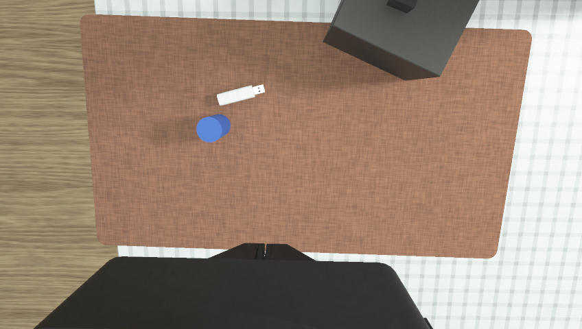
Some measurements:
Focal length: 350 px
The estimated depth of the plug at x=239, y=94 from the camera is 14.4 in.
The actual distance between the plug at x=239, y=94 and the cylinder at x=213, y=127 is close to 2.0 in.
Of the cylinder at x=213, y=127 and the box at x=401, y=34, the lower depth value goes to the box.
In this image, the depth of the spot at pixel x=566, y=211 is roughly 15.9 in.
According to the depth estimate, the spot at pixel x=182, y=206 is 16.0 in from the camera.
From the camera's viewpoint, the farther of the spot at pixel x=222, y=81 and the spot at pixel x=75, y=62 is the spot at pixel x=75, y=62.
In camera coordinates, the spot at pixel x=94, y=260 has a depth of 46.6 in.
